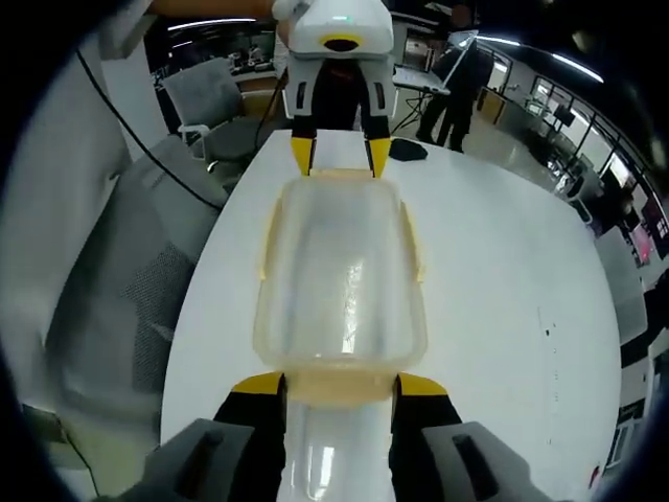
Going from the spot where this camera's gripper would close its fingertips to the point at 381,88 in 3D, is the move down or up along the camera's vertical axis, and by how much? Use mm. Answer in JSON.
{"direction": "up", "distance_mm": 212}

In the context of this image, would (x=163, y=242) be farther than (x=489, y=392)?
Yes

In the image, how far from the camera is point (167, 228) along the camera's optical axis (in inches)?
10.50

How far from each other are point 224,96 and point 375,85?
1424mm

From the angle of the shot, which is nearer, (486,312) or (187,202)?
(486,312)

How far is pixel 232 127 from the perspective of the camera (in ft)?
3.461

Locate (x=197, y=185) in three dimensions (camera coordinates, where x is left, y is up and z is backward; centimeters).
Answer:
(24.0, 14.1, -30.7)

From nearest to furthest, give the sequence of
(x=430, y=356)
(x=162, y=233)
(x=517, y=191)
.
(x=430, y=356) < (x=162, y=233) < (x=517, y=191)

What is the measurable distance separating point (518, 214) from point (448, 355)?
1.318 ft

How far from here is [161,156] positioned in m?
0.234

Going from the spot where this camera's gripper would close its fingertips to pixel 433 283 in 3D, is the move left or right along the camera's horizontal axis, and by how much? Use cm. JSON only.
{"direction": "right", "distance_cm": 12.3}

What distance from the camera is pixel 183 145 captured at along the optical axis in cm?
26.4

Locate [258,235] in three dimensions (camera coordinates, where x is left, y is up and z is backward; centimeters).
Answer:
(11.6, 4.7, -31.5)

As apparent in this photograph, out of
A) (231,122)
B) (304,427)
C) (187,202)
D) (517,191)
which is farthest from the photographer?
(231,122)

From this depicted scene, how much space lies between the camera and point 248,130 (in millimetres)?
1015

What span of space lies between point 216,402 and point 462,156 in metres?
0.730

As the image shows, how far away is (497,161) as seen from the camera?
1923 mm

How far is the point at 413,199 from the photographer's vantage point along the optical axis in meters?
0.367

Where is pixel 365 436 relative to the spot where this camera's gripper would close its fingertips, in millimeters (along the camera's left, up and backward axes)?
(-21, -130, -60)

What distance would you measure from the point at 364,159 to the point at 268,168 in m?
0.200

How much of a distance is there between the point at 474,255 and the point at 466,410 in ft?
0.779

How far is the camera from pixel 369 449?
7.07 inches

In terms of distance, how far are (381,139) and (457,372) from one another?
277 millimetres

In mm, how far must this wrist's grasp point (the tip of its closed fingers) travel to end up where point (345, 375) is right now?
21

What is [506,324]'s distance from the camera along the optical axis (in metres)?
0.252

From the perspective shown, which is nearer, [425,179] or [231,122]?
[425,179]

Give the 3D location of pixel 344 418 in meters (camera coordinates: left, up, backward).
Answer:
(-0.009, -0.165, -0.199)
